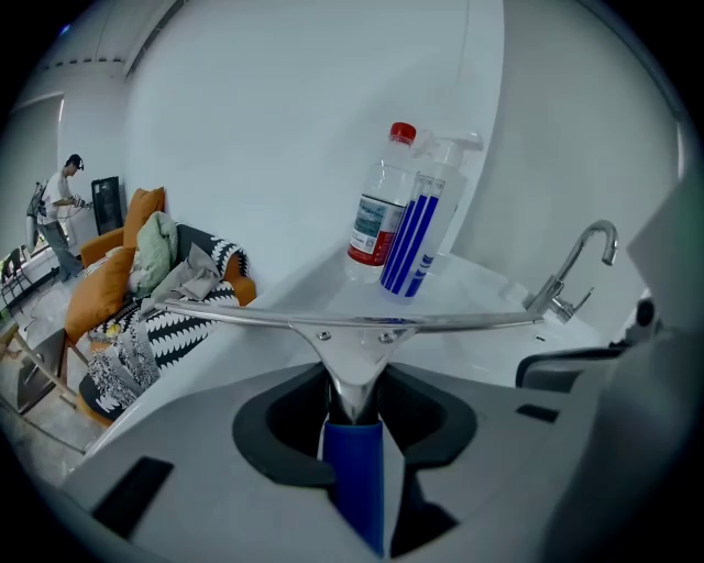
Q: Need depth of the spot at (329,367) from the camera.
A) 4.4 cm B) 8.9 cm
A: B
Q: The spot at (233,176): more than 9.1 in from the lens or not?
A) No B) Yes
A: B
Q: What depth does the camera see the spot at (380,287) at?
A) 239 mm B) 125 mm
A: A
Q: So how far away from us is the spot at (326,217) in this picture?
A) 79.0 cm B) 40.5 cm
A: B
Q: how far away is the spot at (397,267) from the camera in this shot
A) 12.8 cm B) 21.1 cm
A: B
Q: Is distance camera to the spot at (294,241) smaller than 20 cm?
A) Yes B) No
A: B
